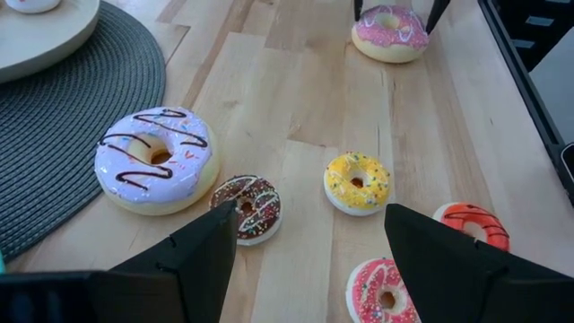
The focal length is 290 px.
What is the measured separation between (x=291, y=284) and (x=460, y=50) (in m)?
0.33

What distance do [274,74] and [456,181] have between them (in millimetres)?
191

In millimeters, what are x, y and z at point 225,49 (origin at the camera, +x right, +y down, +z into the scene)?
(-68, -122, 308)

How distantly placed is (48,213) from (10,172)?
51 millimetres

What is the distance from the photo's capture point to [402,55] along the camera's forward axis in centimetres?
30.2

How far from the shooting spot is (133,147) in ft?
0.64

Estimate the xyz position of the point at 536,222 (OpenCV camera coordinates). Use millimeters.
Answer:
(186, 44, 216)

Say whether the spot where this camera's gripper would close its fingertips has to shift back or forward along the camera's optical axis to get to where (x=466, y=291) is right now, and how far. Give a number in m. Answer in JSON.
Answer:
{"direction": "back", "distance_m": 0.042}

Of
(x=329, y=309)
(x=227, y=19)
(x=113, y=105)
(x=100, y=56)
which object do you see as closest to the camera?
(x=329, y=309)

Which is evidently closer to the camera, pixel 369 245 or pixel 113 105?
pixel 369 245

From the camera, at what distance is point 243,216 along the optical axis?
183mm

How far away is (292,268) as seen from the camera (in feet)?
0.60

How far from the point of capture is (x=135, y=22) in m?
0.32

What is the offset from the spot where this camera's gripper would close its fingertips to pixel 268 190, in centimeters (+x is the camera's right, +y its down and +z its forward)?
(-2.4, -0.2, 8.5)

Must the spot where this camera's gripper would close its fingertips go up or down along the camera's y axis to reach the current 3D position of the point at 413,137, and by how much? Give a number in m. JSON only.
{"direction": "up", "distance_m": 0.043}

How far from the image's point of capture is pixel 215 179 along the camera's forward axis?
216 millimetres

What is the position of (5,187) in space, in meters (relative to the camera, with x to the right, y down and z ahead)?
(-0.196, 0.015, 0.198)

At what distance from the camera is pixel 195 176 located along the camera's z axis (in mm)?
188

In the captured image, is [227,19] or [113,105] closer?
[113,105]

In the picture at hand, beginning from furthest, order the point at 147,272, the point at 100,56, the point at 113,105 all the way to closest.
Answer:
the point at 100,56 > the point at 113,105 > the point at 147,272

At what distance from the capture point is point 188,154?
193 mm

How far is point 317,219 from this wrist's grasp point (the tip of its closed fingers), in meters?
0.10

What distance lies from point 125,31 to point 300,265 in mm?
305

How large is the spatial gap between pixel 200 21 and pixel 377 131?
23.9 centimetres

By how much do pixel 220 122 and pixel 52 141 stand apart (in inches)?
5.07

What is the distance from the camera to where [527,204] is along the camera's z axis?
0.740 ft

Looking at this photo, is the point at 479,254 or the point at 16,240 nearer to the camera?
the point at 479,254
